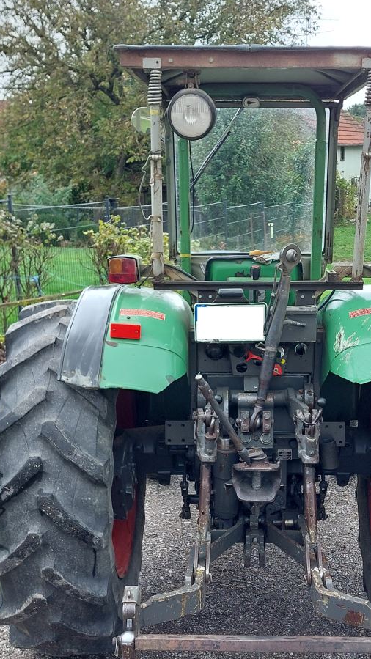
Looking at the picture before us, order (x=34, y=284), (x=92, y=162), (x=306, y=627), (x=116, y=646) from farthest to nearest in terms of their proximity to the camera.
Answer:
(x=92, y=162)
(x=34, y=284)
(x=306, y=627)
(x=116, y=646)

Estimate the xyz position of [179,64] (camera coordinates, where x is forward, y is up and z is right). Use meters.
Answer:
(2.97, 0.98, -0.02)

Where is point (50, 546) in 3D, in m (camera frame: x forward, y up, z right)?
(2.70, -0.76, -0.47)

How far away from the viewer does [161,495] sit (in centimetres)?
534

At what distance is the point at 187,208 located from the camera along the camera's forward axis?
371cm

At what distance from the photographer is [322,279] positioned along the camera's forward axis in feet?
11.6

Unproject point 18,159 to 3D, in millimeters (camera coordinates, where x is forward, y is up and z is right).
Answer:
(24437, 5148, -5068)

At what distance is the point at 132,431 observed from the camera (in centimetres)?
346

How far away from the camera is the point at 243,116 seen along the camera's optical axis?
12.0ft

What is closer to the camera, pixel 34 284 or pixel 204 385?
pixel 204 385

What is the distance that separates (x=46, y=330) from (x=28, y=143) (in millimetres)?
20712

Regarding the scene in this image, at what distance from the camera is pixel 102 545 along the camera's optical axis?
2708 mm

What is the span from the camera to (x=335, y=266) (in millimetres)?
3472

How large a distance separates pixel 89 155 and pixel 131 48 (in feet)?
63.0

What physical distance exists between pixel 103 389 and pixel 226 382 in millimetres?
555

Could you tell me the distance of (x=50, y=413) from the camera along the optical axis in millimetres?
2809

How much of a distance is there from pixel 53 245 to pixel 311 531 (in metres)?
8.43

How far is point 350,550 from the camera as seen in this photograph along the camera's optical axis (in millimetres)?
4392

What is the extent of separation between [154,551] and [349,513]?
4.51ft

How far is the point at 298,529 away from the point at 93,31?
20.3 meters

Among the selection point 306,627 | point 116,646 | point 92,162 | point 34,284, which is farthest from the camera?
point 92,162

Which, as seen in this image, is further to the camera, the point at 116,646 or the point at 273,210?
the point at 273,210

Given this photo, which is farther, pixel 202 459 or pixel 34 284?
pixel 34 284
